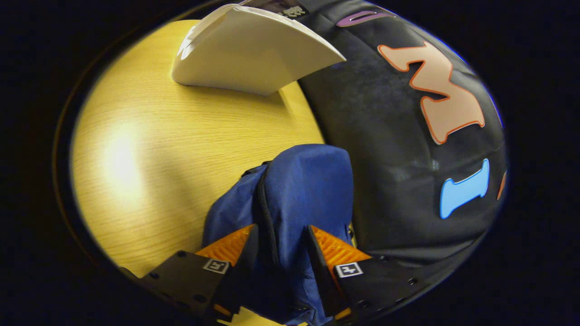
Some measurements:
Seen from the camera, of the spot at pixel x=396, y=243 and the spot at pixel x=238, y=150 the further one is the spot at pixel x=396, y=243.
The distance of the spot at pixel x=238, y=150 from the spot at pixel x=285, y=59 is about 17.9 cm.
The range from the camera to the spot at pixel x=285, y=59 is 16.8 cm.
